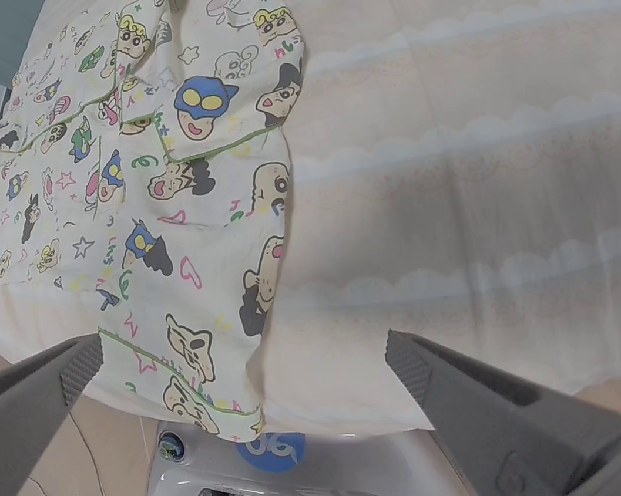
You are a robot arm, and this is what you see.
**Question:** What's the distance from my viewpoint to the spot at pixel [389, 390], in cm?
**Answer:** Maybe 17.4 cm.

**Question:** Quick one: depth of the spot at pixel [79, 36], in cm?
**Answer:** Roughly 30.0 cm from the viewpoint.

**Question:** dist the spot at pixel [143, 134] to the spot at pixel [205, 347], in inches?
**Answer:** Around 7.0 in.

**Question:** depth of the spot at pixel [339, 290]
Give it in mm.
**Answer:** 180 mm.

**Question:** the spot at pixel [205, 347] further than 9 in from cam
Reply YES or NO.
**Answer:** NO.

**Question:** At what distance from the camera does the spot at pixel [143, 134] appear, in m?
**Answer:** Around 0.216 m.

